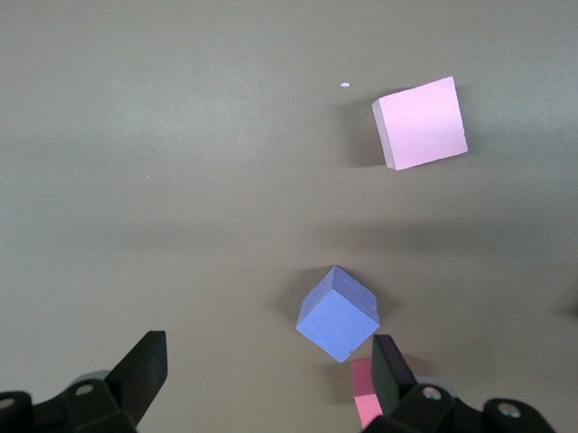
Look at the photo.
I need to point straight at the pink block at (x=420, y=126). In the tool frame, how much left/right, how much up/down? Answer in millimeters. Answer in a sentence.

The alignment correction needed for the pink block at (x=420, y=126) in the gripper frame is 115 mm right and 128 mm up.

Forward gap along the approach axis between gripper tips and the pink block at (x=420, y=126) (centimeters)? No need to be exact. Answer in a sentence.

To be level with the pink block at (x=420, y=126), the gripper must still advance 13 cm.

